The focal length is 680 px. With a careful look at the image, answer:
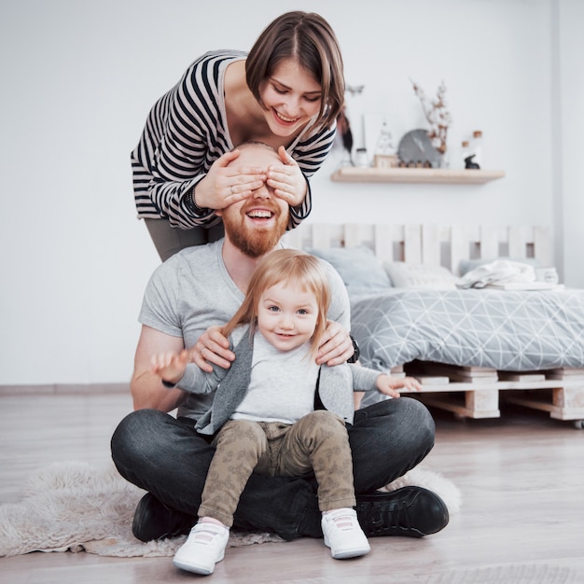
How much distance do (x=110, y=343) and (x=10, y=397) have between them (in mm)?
597

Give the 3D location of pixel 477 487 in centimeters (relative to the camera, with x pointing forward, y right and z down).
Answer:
(167, 45, 48)

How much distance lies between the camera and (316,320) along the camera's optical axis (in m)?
1.37

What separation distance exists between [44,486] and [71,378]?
2.37 meters

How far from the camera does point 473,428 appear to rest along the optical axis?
2.55 meters

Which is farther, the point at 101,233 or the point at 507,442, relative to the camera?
the point at 101,233

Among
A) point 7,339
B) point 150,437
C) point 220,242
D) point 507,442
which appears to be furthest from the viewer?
point 7,339

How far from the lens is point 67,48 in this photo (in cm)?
390

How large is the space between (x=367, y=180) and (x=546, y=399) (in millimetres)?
1792

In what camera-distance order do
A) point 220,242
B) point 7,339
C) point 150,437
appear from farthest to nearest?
point 7,339, point 220,242, point 150,437

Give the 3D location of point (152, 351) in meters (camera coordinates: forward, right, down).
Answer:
(1.39, -0.28, 0.12)

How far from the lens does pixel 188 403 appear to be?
1426 millimetres

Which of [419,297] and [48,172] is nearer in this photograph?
[419,297]

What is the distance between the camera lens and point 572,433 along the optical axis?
94.8 inches

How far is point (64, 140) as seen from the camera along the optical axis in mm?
3887

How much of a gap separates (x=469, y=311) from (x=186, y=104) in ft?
4.65

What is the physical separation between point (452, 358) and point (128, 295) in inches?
84.7

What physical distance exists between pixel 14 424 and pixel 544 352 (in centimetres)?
206

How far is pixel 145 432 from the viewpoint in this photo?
1227 mm

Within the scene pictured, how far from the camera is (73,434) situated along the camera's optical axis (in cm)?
250

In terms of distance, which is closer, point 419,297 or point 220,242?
point 220,242

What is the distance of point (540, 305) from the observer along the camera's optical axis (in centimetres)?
257

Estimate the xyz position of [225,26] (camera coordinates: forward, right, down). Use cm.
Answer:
(406, -40, -158)
